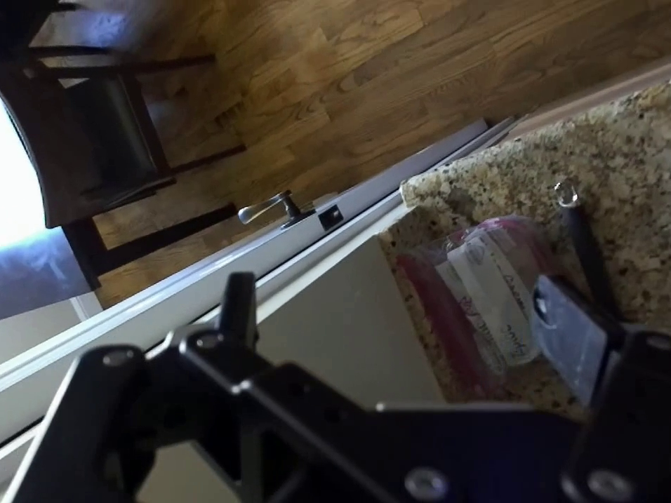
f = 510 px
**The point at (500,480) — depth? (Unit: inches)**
3.2 in

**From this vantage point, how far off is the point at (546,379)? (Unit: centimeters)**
69.6 cm

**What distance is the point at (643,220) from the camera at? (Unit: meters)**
0.578 m

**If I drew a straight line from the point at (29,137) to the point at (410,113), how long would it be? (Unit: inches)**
44.1 in

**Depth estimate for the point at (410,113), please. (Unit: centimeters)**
167.0 cm

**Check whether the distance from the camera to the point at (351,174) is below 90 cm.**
no

